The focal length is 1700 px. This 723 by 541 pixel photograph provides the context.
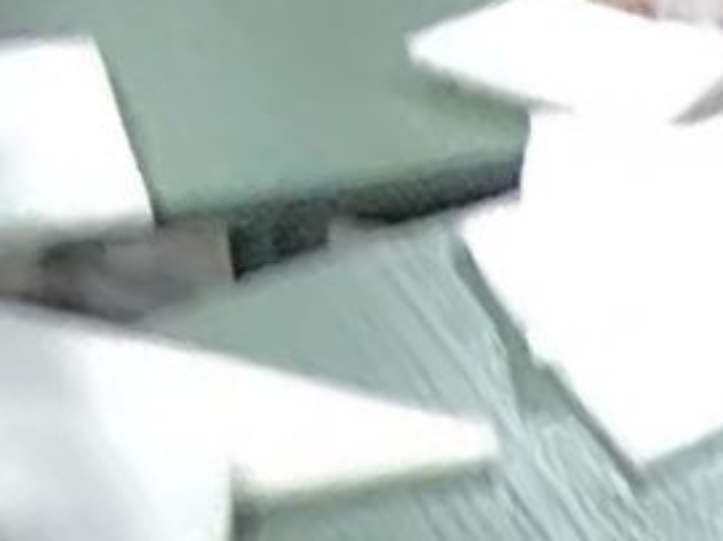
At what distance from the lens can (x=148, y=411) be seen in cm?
51.2

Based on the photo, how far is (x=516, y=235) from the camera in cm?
58.6

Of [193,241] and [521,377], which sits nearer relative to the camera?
[521,377]

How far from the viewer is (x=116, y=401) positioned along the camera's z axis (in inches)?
20.27

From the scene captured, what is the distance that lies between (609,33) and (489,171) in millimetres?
98

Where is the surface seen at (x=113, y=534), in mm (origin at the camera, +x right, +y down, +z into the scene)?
(-69, 74, 484)

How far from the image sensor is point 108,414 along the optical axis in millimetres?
511

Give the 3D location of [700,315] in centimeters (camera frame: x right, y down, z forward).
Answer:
(11.1, 1.5, 55.5)

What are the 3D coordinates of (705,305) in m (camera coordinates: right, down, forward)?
(0.114, 0.012, 0.558)

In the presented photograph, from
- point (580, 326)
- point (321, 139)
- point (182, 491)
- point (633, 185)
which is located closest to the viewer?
point (182, 491)

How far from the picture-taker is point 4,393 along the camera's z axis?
512 millimetres

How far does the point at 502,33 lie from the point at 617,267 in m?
0.142

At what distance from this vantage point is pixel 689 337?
544 millimetres

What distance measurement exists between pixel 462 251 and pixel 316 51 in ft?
1.506

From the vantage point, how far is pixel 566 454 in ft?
1.699

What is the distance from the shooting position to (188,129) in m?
0.998

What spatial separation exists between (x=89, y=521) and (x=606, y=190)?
223 millimetres

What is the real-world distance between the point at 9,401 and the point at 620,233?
0.215 meters

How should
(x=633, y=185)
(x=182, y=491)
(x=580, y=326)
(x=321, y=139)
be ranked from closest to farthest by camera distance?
1. (x=182, y=491)
2. (x=580, y=326)
3. (x=633, y=185)
4. (x=321, y=139)

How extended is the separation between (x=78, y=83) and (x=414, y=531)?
0.294 meters

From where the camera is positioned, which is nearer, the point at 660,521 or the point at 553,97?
the point at 660,521

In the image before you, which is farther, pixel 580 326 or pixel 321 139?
pixel 321 139

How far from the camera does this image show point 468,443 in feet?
1.700
